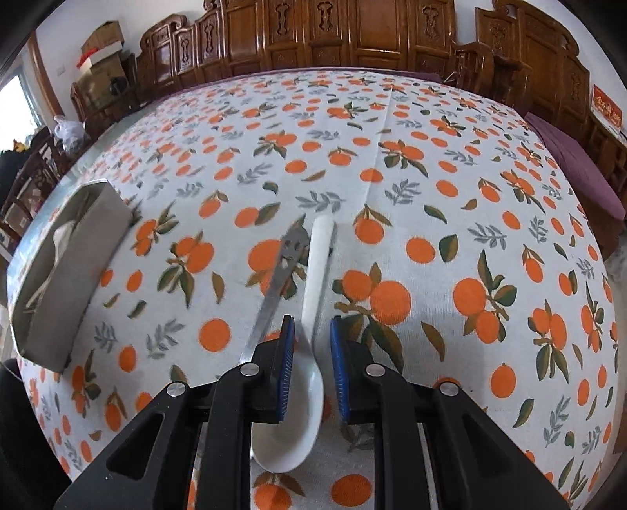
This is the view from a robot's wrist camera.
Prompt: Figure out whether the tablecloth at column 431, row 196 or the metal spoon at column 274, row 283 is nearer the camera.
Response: the metal spoon

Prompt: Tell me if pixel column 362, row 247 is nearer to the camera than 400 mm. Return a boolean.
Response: true

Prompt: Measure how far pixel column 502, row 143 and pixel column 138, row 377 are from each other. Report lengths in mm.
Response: approx. 466 mm

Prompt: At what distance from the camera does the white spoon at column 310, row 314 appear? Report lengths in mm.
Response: approx. 133 mm

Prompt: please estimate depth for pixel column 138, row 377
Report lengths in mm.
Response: approx. 122 mm

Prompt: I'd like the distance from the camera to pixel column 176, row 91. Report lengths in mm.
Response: approx. 1138 mm

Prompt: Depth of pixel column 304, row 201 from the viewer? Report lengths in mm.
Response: approx. 186 mm

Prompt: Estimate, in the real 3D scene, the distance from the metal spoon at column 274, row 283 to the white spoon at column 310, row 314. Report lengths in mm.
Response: approx. 32 mm

